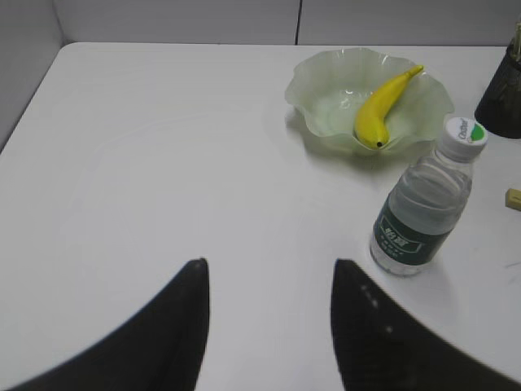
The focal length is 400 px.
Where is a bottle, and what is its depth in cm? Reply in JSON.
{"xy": [422, 209], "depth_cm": 32.9}
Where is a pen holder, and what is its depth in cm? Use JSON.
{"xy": [498, 112], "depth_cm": 54.5}
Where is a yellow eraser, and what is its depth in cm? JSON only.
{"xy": [513, 197], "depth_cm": 46.5}
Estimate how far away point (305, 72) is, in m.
0.56
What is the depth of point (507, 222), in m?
0.45
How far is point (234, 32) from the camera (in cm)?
68.6
